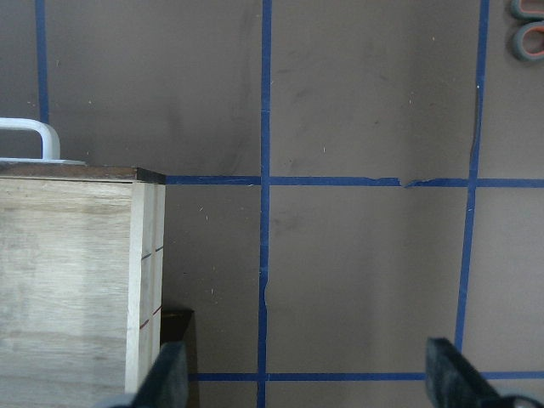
**Question:** which direction does the scissors @ <524, 54> need to be dragged to reach the white handle @ <49, 138>, right or left?
**Answer:** left

**Question:** is the scissors @ <524, 54> down or up from the white handle @ <49, 138> in the photo? one word answer
**Answer:** up

